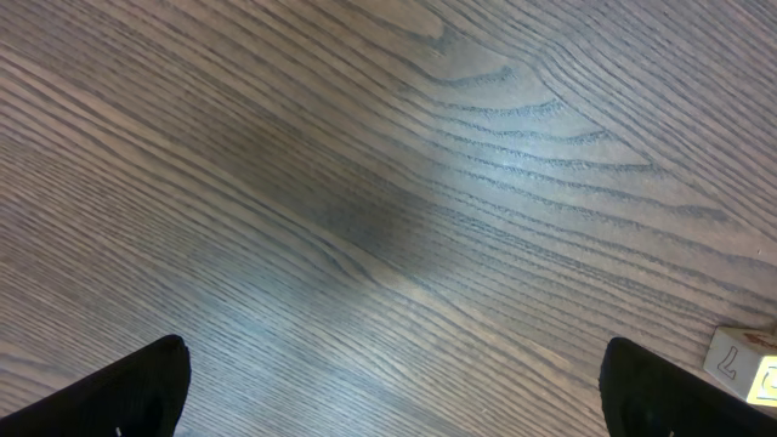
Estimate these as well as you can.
[request] Sideways adjustment for the dark letter in centimeters? Return JSON. Positive means right.
[reply] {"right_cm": 19.2}
[request] Report the distance the dark letter lies ahead of the fingertips along the gripper's heading. Answer in centimeters. Return JSON.
[reply] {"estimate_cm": 8.7}
